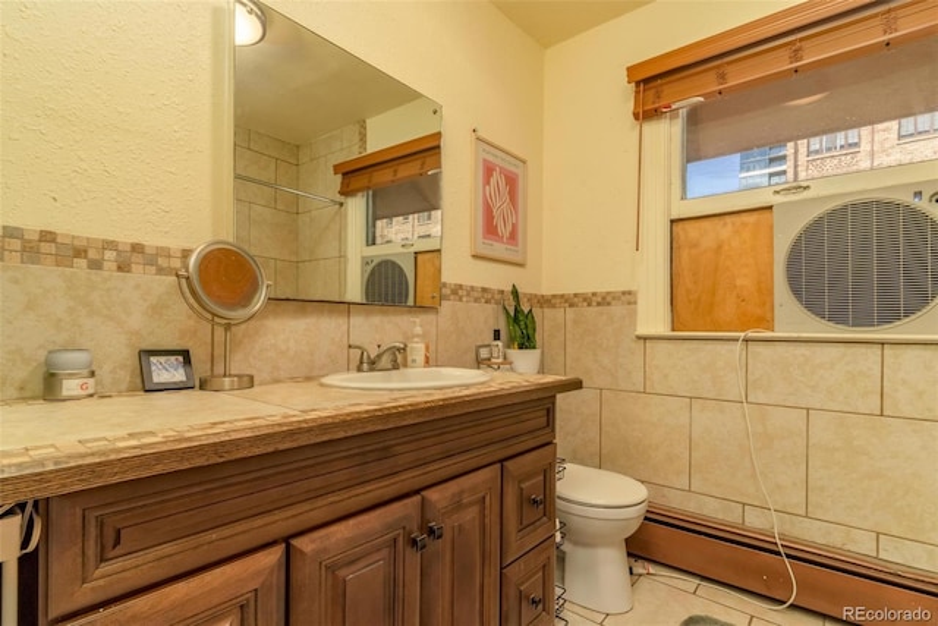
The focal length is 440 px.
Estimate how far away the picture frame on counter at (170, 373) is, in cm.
99.6
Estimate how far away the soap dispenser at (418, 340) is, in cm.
152.3
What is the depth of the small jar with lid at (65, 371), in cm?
83.6
